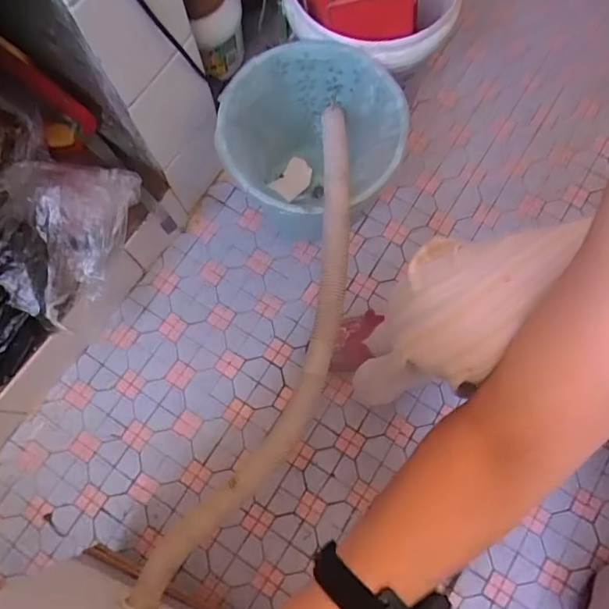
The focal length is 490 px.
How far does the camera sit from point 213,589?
0.755 meters

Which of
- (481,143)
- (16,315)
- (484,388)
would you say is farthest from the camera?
(481,143)

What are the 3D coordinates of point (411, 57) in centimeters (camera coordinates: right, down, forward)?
(15.6, -36.0, 71.9)

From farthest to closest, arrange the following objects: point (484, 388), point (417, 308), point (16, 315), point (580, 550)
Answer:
point (580, 550) > point (16, 315) > point (417, 308) > point (484, 388)

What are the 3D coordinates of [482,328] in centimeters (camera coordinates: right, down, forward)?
(12.2, 1.6, 33.6)

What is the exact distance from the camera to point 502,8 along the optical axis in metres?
0.983

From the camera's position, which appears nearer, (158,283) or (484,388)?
(484,388)

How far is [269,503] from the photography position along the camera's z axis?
78.9cm

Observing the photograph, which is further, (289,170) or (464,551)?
(289,170)

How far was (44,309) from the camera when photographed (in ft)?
2.235

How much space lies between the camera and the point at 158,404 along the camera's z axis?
824mm

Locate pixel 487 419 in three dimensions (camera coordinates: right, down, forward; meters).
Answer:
(0.119, 0.075, 0.321)

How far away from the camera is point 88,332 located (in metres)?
0.826

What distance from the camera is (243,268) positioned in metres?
0.873

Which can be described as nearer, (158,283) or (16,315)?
(16,315)

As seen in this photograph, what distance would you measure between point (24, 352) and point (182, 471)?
30.3 centimetres

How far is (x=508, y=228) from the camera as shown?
89.7cm

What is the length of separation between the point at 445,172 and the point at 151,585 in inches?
30.96

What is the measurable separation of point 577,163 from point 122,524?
3.287ft

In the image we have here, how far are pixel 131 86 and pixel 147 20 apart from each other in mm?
141

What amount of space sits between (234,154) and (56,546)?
0.674 m

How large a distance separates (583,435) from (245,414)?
589mm

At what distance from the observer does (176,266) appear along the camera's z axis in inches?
34.10
